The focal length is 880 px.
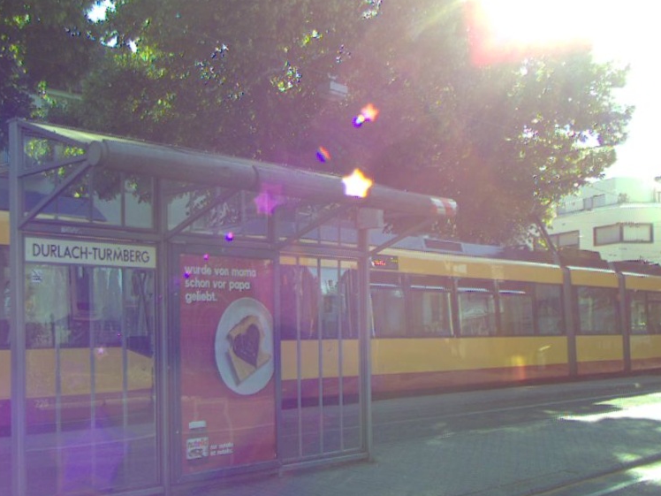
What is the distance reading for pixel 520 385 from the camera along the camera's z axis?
2055cm

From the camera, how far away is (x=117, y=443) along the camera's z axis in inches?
400

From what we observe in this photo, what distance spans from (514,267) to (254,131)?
289 inches

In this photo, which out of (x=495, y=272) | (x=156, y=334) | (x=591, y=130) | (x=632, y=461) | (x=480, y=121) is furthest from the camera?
(x=591, y=130)

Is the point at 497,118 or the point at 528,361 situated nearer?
the point at 528,361

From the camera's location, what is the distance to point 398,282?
58.2 feet

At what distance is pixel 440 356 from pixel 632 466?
902 cm

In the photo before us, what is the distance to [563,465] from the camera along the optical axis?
9034mm

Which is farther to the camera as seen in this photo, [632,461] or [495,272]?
[495,272]

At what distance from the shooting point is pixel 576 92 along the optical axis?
28718mm

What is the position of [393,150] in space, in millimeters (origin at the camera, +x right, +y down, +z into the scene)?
(1641, -2594, 25847)

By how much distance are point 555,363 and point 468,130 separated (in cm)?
728

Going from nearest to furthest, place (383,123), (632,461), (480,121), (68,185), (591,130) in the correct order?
(68,185) < (632,461) < (383,123) < (480,121) < (591,130)

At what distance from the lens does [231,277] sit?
24.4 feet

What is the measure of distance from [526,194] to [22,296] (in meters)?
26.3

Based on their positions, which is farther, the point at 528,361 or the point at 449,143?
the point at 449,143

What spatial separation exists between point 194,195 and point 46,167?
1.63 m

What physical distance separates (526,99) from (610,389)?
33.9 feet

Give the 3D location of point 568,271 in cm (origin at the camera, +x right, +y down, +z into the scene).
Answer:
(575, 62, 2384)

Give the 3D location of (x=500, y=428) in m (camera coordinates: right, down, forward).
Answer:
(2.05, 2.19, 11.61)

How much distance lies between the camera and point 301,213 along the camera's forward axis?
8.49 m

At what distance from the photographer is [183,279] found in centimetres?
688

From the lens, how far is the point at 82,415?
11.5m
